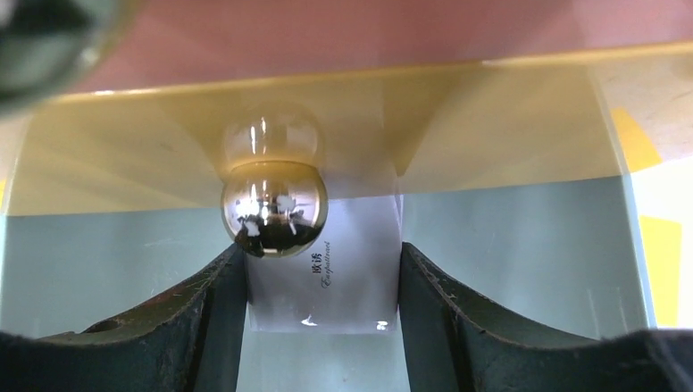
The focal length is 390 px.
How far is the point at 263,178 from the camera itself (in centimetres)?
8.7

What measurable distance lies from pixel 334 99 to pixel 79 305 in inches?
5.87

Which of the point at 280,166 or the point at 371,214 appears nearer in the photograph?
the point at 280,166

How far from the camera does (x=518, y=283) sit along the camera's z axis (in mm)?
197

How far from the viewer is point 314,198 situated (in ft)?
0.30

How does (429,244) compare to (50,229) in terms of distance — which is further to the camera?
(429,244)

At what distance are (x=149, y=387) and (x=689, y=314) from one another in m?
0.25

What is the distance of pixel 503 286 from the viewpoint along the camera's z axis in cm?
19.8

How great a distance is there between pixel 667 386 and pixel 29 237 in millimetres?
174

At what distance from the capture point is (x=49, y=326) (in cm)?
13.9

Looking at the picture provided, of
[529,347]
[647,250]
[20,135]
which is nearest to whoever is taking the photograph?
[529,347]

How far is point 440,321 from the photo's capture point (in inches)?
3.52

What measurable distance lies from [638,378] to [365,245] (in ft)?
0.33

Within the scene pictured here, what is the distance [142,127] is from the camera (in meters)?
0.07

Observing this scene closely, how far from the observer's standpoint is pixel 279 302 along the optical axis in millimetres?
133

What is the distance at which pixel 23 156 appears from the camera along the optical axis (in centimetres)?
8.2

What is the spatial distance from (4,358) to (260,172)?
0.06 metres

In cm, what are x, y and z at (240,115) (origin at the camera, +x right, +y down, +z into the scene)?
(-1.9, -1.5, 7.0)

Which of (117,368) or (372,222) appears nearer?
(117,368)

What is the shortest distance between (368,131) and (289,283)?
0.238ft

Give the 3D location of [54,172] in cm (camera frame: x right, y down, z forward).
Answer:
(-7.3, -0.6, 9.3)

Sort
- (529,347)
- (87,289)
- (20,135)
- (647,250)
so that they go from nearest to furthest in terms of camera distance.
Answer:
(529,347), (20,135), (87,289), (647,250)

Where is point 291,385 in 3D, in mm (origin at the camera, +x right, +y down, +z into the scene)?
(-28, 97, 197)
